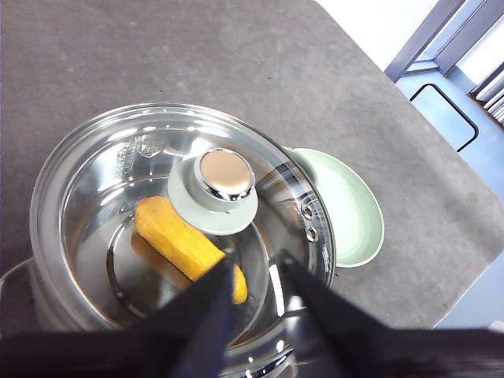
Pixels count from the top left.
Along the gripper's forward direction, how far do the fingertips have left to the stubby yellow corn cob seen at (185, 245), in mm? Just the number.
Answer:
181
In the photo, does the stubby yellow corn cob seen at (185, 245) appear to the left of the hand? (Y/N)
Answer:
Y.
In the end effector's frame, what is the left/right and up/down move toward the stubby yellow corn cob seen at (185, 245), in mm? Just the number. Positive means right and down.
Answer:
(-68, 95)
